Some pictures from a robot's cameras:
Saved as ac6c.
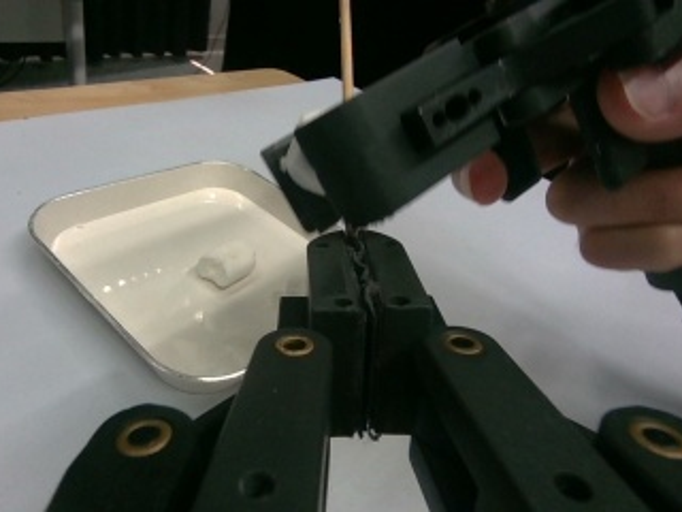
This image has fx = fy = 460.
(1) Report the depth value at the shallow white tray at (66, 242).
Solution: Maybe 24.1 cm.
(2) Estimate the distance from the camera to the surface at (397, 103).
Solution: 9.1 cm from the camera.
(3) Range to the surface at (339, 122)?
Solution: Around 8.7 cm.
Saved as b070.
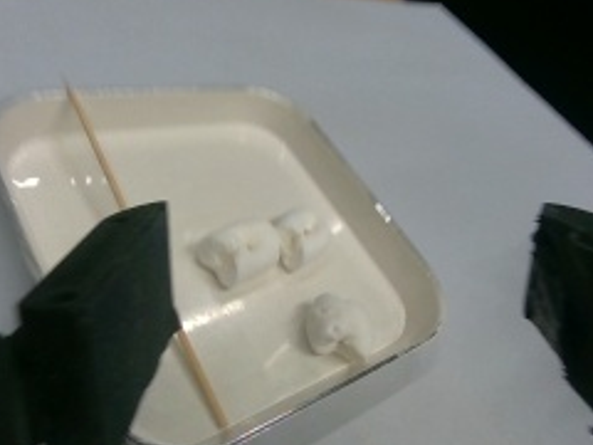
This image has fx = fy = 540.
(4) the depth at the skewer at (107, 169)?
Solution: About 21.8 cm from the camera.
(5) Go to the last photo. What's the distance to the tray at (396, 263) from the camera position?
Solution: Roughly 24.2 cm from the viewpoint.
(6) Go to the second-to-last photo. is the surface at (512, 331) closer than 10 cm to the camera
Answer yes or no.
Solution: no
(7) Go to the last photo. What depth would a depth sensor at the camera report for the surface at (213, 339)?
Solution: 18.9 cm or so.
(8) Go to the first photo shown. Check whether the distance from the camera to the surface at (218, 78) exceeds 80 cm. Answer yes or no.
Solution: no
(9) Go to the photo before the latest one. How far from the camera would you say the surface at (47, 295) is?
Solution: The camera is 21.2 cm from the surface at (47, 295).
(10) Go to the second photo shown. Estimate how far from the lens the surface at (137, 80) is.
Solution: That's 26.9 cm.
